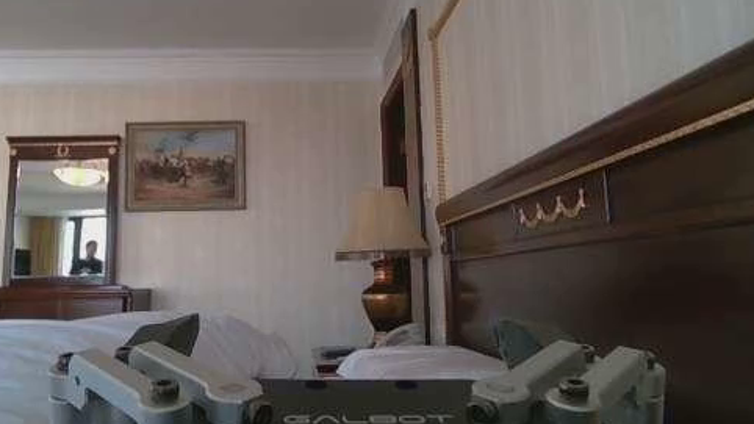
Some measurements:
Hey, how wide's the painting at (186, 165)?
0.76 m

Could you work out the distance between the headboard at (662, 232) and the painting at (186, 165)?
3.43 m

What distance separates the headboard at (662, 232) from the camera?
0.97 m

